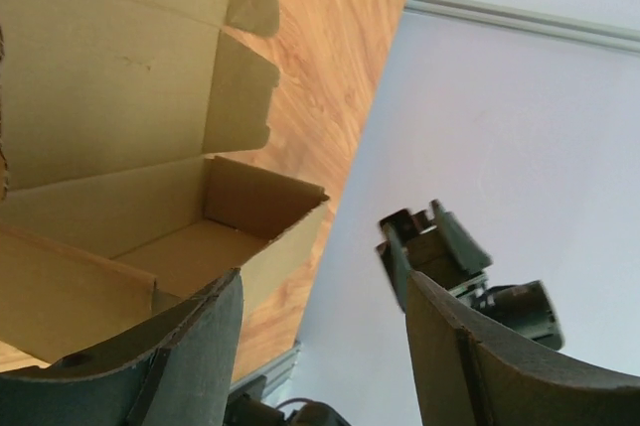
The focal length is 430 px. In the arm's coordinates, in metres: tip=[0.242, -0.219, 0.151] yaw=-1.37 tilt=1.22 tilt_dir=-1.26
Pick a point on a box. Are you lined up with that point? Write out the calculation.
Box: pixel (100, 83)
Spot straight below the gripper: (10, 180)
Error right in the picture ≈ 0.062 m
Error up in the picture ≈ 0.016 m
Picture right, in the arm's axes = (cos(yaw), sin(yaw)) = (cos(-1.37), sin(-1.37)) = (0.199, -0.980)
Picture up, in the arm's axes = (-sin(yaw), cos(yaw)) = (0.980, 0.199)
Move = error right × picture right + error up × picture up = 0.062 × (0.199, -0.980) + 0.016 × (0.980, 0.199) = (0.028, -0.058) m
New position = tip + move = (0.242, -0.219) + (0.028, -0.058) = (0.270, -0.277) m
Length of the move = √(0.028² + (-0.058)²) = 0.064 m
Lined up (within 0.02 m)? 0.064 ≥ 0.02, so no
